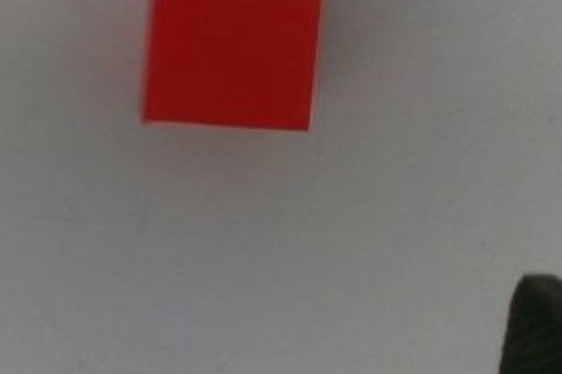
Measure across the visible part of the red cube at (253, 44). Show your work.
Physical size ≈ 4.9 cm
Edges: (148, 34), (315, 51)
Size in pixels = √((315 - 148)² + (51 - 34)²) = 168 px
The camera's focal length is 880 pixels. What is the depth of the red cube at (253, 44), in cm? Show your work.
Distance = focal length × physical size / size in pixels = 880 × 4.9 / 168 = 25.7 cm
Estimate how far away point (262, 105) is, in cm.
25.3
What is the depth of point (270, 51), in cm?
25.2
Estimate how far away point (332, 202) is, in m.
0.311
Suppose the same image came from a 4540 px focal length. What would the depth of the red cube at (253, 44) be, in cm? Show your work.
Distance = focal length × physical size / size in pixels = 4540 × 4.9 / 168 = 132.4 cm
